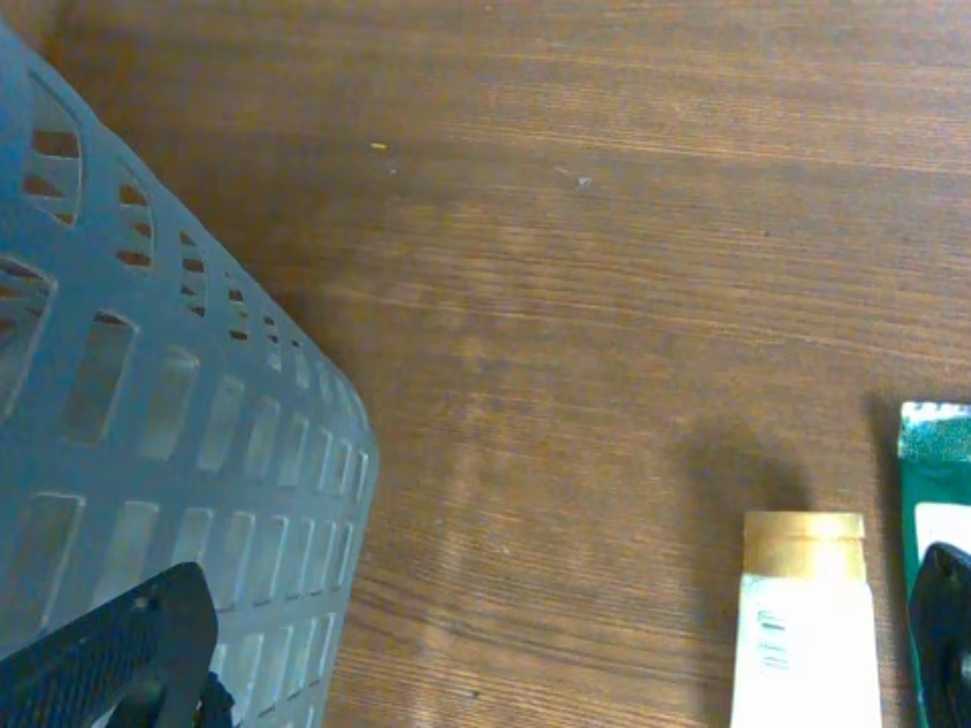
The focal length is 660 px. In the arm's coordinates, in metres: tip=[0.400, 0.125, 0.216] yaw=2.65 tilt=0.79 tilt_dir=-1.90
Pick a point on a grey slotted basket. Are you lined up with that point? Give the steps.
Grey slotted basket: pixel (134, 431)
Going straight down, the gripper lands at: (621, 588)
Error right in the image ≈ -0.097 m
Error up in the image ≈ 0.033 m
Image right, in the arm's axes = (cos(yaw), sin(yaw)) = (cos(2.65), sin(2.65)) = (-0.882, 0.472)
Image up, in the arm's axes = (-sin(yaw), cos(yaw)) = (-0.472, -0.882)
Move = error right * image right + error up * image up = -0.097 * (-0.882, 0.472) + 0.033 * (-0.472, -0.882) = (0.070, -0.075) m
New position = tip + move = (0.400, 0.125) + (0.070, -0.075) = (0.470, 0.050) m
Length of the move = sqrt(0.070^2 + (-0.075)^2) = 0.103 m
Lined up (within 0.02 m)? 0.103 >= 0.02, so no
